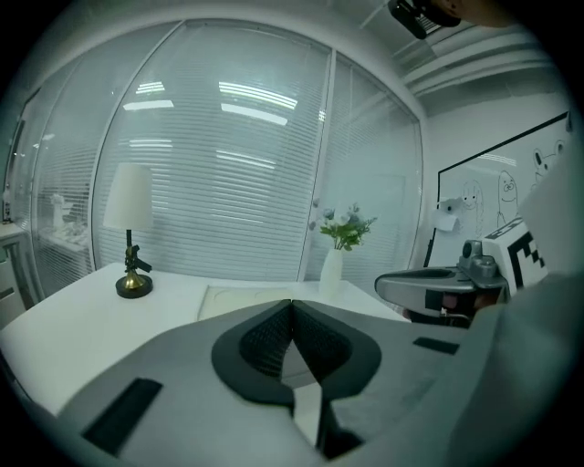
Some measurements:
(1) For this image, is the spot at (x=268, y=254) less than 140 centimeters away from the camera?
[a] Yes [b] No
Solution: a
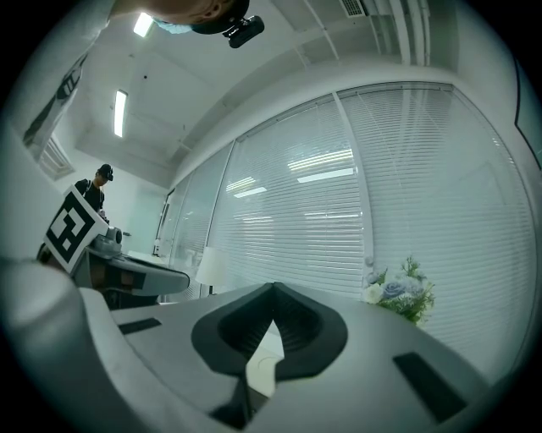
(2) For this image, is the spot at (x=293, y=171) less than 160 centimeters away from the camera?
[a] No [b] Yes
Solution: b
